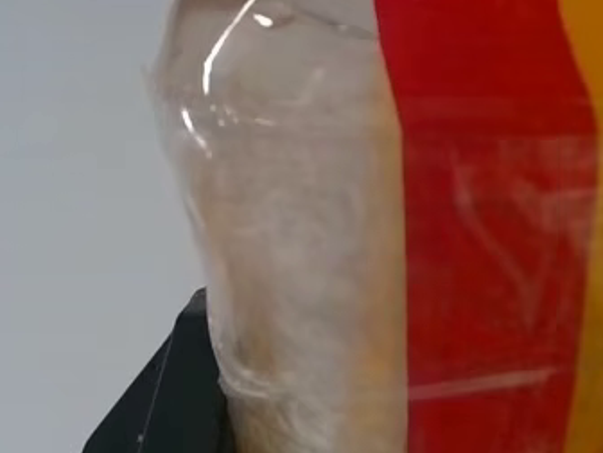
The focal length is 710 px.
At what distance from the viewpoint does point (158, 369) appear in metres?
0.069

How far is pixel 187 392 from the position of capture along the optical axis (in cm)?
6.6

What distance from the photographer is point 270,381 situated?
6.5 cm

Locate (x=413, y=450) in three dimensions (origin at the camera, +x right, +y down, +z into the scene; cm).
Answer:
(1.0, 2.0, 6.2)

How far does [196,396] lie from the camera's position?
0.216 feet

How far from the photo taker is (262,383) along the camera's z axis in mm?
65

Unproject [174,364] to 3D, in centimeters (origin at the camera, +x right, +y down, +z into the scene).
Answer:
(-1.2, 1.3, 6.9)

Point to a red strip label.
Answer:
(489, 247)

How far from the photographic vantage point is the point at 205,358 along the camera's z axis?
69 mm

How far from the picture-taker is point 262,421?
6.6 centimetres

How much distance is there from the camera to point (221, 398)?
66 millimetres
